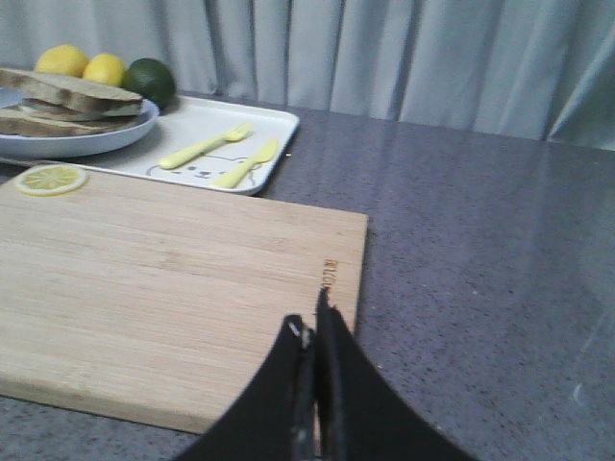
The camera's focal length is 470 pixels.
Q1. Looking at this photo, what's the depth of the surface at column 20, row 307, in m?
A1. 0.297 m

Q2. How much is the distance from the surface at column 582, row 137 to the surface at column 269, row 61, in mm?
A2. 487 mm

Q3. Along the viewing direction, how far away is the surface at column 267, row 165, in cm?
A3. 55.0 cm

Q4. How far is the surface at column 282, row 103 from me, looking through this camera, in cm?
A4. 77.5 cm

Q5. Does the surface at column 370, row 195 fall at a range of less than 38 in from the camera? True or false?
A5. true

